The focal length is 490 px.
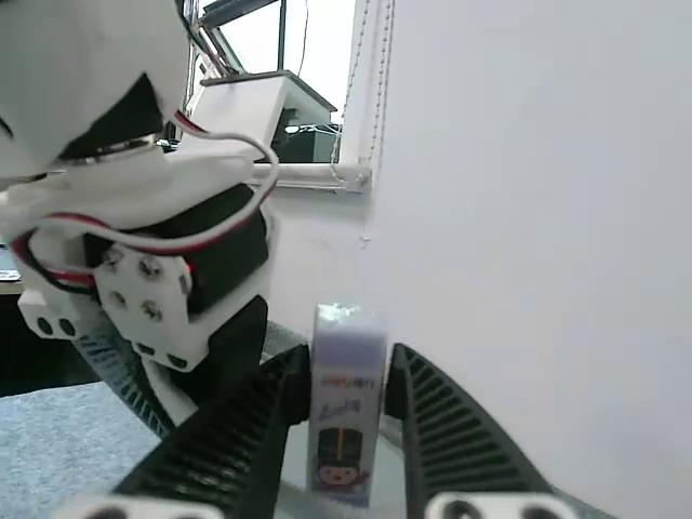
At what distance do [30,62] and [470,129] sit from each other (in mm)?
436

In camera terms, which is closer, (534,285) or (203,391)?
(203,391)

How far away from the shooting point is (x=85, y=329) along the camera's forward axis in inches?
5.32

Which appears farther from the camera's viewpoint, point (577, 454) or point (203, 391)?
point (577, 454)

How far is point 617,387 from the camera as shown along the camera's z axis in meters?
0.381

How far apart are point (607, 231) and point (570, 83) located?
13.0cm

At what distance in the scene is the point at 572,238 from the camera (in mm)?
409

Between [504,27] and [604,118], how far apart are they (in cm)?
13.8

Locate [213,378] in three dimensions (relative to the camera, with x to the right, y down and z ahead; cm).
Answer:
(-3.9, 3.3, 13.4)

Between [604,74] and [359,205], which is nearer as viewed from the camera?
[604,74]

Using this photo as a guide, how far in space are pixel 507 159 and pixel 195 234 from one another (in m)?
0.393

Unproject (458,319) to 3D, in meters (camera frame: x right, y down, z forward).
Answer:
(0.103, 0.059, 0.487)

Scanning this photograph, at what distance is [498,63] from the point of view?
0.463 metres

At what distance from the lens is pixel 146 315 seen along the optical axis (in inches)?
4.49

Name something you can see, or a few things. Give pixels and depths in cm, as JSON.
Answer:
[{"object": "small white block", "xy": [348, 415], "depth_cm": 11.7}]

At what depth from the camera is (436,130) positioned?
51.3 centimetres

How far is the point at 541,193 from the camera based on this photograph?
430mm

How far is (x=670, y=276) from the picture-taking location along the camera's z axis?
0.357 meters
